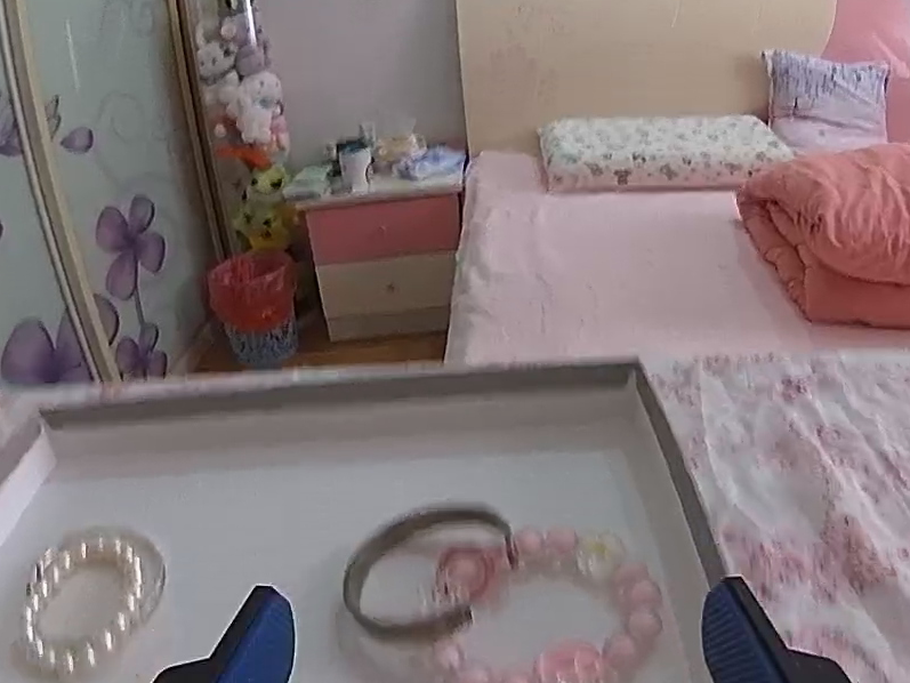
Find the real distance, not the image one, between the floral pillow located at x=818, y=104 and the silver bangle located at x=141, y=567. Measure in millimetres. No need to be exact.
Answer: ~2088 millimetres
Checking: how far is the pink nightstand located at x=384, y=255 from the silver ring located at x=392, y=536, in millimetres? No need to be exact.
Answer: Looks like 1739 millimetres.
